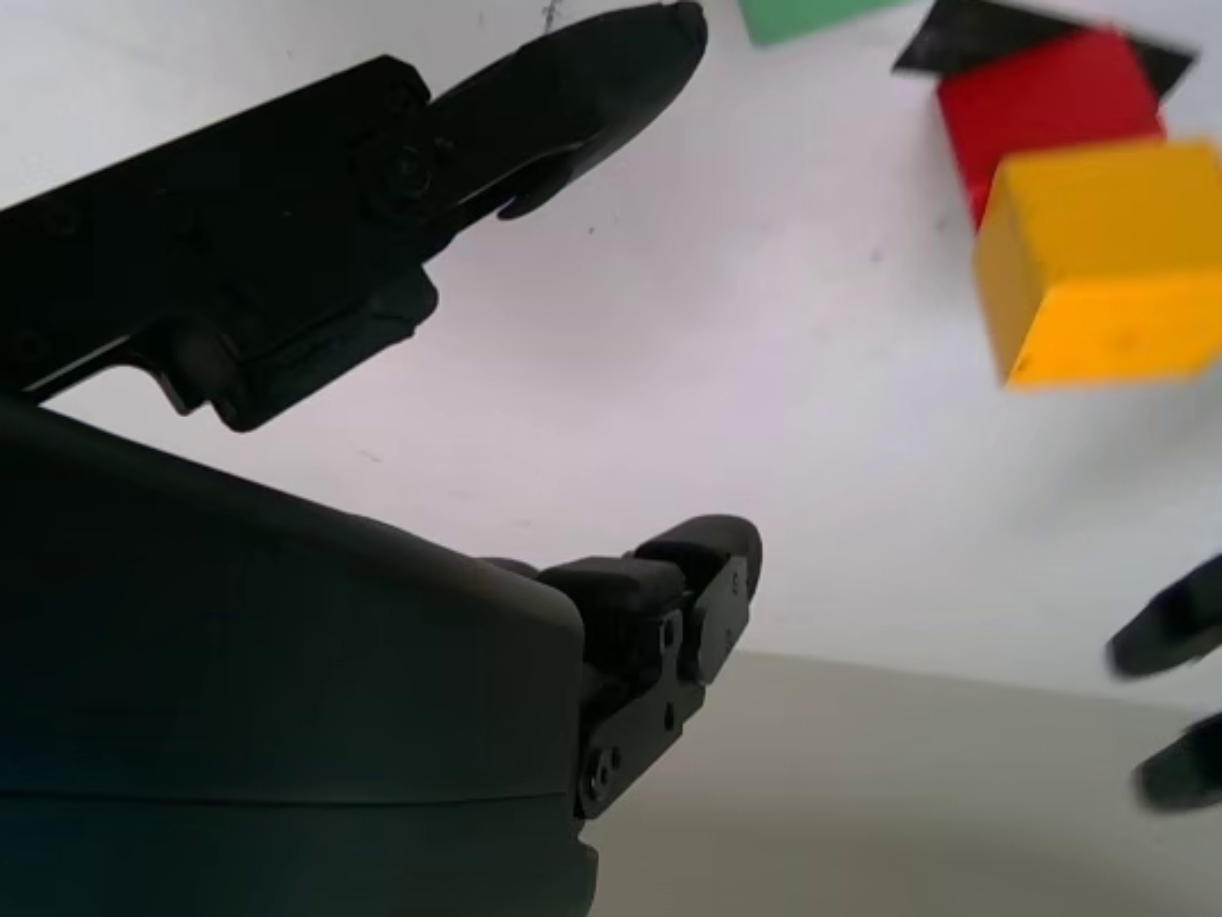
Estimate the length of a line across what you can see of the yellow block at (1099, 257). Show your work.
Actual size ≈ 6.1 cm
Endpoints: (1094, 146), (1105, 380)
Apparent size = √((1105 − 1094)² + (380 − 146)²) = 234 px
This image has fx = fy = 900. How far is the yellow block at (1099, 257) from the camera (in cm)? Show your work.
Distance = focal length × actual size / apparent size = 900 × 6.1 / 234 = 23.5 cm
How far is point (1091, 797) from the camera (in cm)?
78.3
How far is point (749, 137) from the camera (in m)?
0.310
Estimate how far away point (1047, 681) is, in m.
0.761
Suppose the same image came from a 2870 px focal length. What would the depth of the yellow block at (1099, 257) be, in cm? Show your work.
Distance = focal length × actual size / apparent size = 2870 × 6.1 / 234 = 74.8 cm
